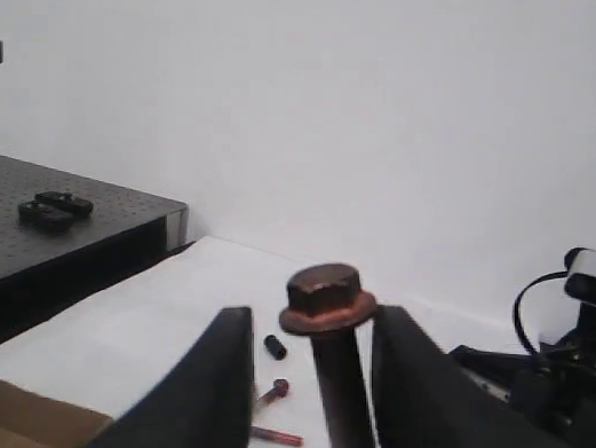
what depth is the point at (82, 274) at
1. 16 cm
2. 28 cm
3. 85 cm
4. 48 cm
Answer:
3.
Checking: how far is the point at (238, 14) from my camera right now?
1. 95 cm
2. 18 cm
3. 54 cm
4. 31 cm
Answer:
1.
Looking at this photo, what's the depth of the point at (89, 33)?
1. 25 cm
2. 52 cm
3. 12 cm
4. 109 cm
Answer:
4.
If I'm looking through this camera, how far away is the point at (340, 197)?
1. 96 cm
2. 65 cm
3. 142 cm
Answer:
1.
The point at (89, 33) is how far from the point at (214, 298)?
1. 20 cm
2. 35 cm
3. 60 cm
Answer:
3.
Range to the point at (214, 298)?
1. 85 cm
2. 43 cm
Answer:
1.
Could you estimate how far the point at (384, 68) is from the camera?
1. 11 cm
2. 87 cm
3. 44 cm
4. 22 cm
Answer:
2.
